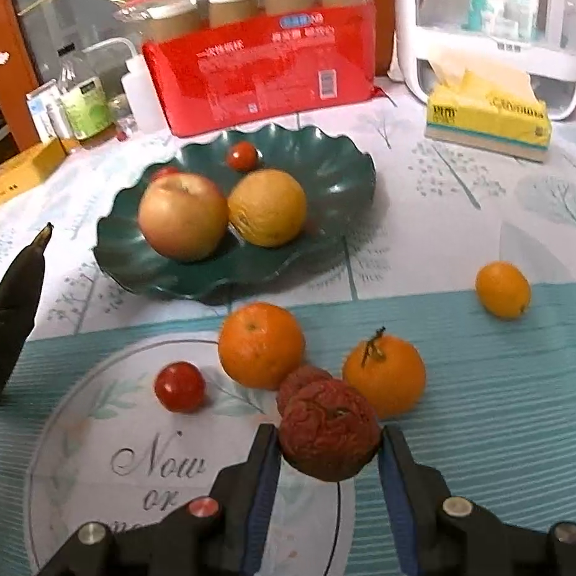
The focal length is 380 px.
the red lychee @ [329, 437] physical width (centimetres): 2.9
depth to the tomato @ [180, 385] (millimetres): 183
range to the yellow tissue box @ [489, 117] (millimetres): 313
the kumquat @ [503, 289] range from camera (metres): 0.199
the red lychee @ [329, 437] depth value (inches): 4.1
